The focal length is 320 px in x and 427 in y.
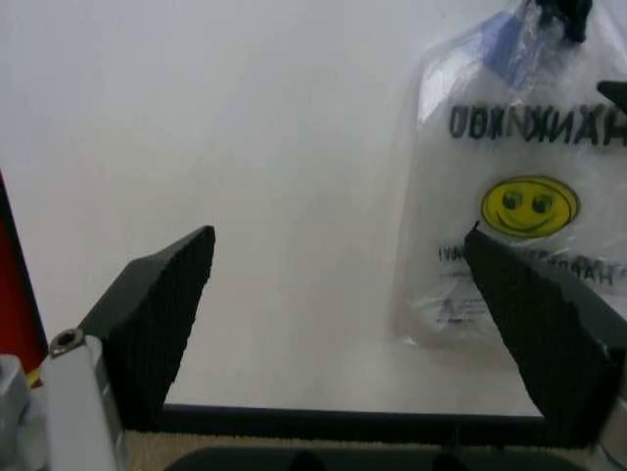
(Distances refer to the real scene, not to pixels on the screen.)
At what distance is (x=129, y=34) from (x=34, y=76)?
0.487 ft

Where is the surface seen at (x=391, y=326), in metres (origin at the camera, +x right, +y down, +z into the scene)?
(0.123, 0.103, 0.489)

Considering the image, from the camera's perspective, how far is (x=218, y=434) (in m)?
0.610

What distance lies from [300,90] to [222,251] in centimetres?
22.4

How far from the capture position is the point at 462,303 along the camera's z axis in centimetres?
47.1

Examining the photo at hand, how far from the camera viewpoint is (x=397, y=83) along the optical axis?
1.446 feet

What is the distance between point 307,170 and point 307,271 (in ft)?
0.409

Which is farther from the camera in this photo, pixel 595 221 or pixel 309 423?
pixel 309 423

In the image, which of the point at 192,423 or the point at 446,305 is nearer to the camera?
the point at 446,305

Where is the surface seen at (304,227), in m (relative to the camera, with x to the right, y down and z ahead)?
(-0.011, -0.011, 0.500)

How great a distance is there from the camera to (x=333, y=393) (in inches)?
23.13

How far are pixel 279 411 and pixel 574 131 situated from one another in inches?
22.09

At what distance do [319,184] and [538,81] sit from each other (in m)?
0.301

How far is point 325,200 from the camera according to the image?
1.600 feet

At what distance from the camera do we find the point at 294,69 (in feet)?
1.436

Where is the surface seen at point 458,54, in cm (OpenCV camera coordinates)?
(18.9, -17.4, 40.4)

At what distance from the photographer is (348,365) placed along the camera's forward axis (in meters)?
0.569

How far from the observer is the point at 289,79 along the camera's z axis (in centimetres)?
44.1

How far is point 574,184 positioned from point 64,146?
2.357ft

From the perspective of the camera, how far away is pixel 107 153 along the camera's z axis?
0.474 meters

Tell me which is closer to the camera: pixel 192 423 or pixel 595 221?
pixel 595 221
